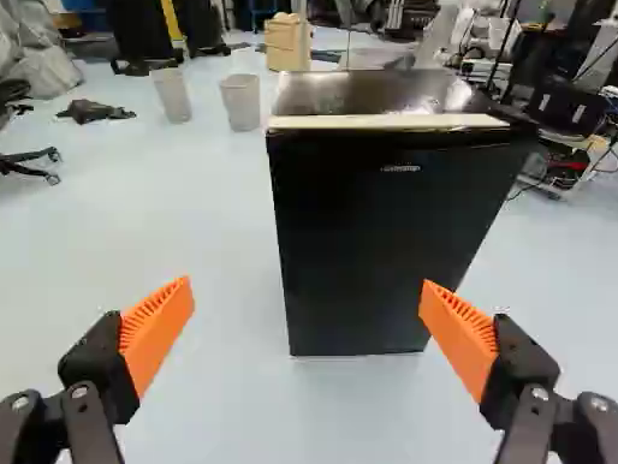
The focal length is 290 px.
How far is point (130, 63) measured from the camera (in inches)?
150.69

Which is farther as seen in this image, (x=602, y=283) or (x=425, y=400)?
(x=602, y=283)

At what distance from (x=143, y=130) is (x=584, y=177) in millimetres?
3097

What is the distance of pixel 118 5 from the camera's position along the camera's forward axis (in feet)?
10.917

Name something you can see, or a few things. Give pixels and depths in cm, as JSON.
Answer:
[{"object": "black fridge", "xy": [394, 235], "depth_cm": 62.5}, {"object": "floor", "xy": [239, 428], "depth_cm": 83.7}, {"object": "pale strip", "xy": [394, 122], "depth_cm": 51.2}, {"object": "small wooden cabinet", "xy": [287, 42], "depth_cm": 318.7}]

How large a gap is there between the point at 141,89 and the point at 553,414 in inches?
165.19

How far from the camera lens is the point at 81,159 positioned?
2065 mm

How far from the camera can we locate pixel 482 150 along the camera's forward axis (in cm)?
49.5

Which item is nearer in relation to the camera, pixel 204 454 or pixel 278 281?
pixel 204 454

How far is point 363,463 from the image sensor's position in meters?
0.777

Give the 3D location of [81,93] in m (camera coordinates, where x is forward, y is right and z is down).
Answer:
(3.271, -2.670, -1.628)

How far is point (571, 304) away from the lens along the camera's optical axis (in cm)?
112.7

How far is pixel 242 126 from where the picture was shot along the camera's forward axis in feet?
7.611

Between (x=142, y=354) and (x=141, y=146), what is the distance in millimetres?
2508

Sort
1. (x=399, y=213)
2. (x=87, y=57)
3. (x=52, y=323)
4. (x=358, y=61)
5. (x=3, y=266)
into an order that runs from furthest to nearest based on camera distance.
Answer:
1. (x=87, y=57)
2. (x=358, y=61)
3. (x=3, y=266)
4. (x=52, y=323)
5. (x=399, y=213)

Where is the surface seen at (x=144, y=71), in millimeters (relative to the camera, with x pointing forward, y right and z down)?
(3756, -2203, -2155)

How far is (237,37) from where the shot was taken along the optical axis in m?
5.349

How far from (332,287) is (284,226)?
0.239 meters
